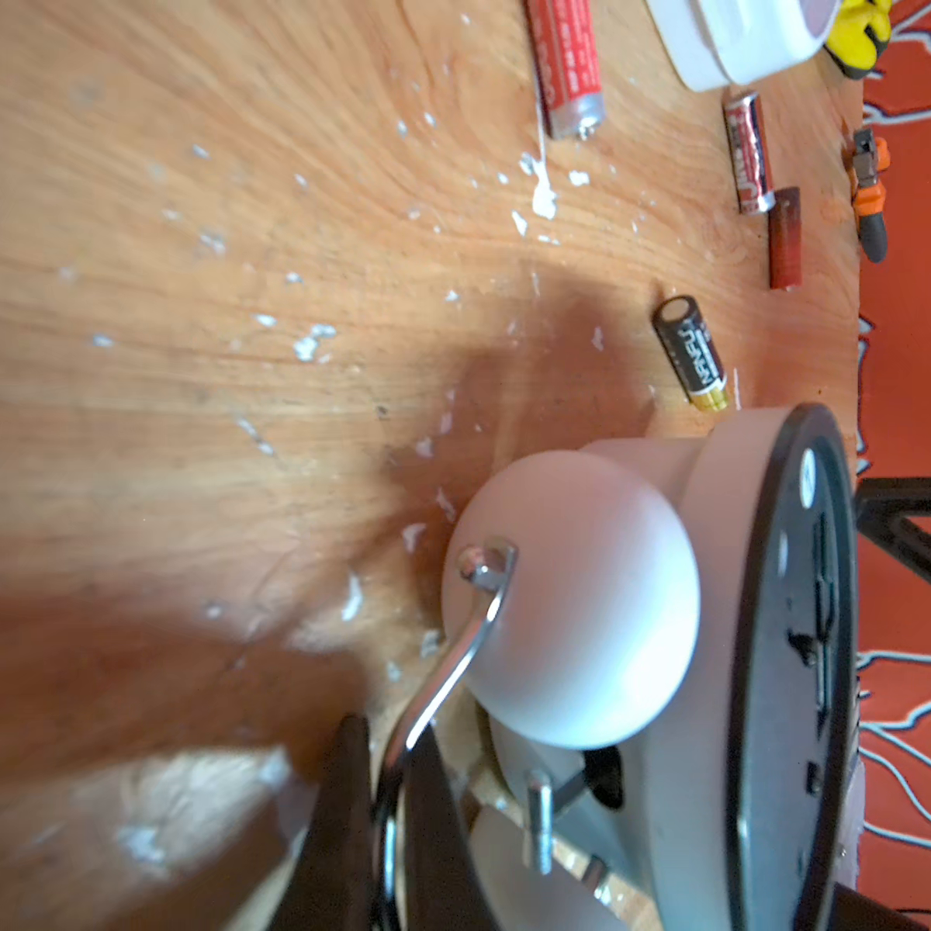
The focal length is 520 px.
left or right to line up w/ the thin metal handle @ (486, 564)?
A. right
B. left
A. right
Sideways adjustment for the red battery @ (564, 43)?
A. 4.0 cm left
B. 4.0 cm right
B. 4.0 cm right
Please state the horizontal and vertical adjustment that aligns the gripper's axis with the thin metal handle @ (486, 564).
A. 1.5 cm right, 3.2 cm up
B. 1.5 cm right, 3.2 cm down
A. 1.5 cm right, 3.2 cm up
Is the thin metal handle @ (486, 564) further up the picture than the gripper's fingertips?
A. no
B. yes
B. yes
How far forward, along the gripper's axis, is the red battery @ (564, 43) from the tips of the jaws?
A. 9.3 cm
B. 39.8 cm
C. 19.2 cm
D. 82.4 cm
A. 9.3 cm
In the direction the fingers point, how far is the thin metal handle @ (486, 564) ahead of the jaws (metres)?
0.009 m
